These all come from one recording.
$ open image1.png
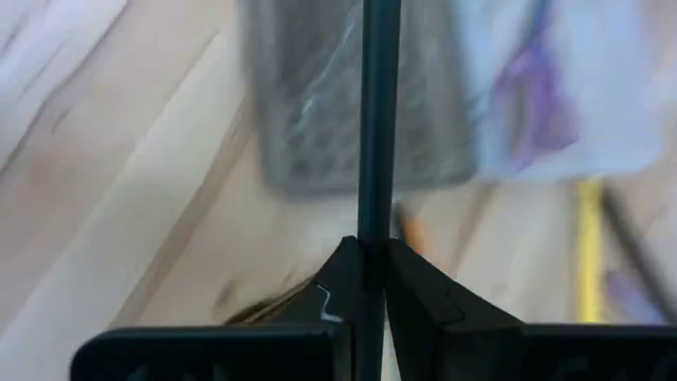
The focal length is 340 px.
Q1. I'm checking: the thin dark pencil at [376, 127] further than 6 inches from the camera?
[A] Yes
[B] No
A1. [B] No

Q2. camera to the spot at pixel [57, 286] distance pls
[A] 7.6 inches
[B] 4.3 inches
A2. [A] 7.6 inches

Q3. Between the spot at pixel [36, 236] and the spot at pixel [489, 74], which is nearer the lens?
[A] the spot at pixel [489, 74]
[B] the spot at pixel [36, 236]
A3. [B] the spot at pixel [36, 236]

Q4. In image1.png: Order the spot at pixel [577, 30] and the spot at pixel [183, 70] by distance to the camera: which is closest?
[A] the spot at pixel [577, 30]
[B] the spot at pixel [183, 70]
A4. [B] the spot at pixel [183, 70]

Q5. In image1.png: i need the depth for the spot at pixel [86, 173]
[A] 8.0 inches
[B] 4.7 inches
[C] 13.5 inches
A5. [A] 8.0 inches

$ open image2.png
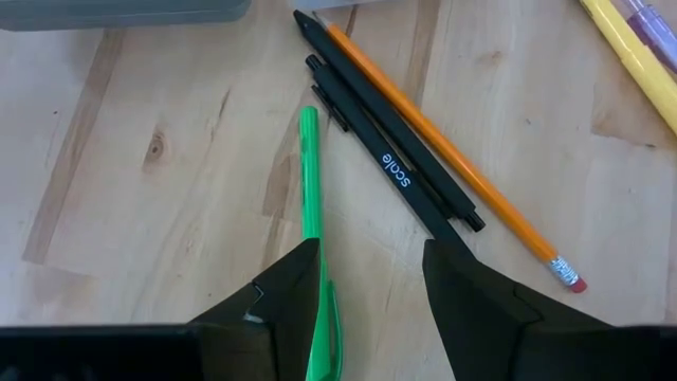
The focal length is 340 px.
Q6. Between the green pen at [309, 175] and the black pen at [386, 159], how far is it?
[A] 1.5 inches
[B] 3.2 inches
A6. [A] 1.5 inches

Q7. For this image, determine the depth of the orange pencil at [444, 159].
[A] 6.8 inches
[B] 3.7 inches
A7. [A] 6.8 inches

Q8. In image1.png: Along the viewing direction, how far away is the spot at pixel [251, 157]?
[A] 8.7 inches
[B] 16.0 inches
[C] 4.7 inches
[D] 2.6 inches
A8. [A] 8.7 inches

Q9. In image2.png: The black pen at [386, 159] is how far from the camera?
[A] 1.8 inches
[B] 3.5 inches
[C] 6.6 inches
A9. [C] 6.6 inches

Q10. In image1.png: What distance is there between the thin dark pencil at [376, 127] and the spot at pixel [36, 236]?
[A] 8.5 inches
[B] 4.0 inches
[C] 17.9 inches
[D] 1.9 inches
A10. [A] 8.5 inches

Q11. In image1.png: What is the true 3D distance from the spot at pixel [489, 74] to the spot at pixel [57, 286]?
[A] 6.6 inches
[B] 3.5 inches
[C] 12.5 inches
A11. [C] 12.5 inches

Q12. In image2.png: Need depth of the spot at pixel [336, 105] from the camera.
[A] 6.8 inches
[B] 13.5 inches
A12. [A] 6.8 inches

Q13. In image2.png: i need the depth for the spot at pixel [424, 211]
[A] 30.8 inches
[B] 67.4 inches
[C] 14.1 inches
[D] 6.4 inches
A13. [D] 6.4 inches

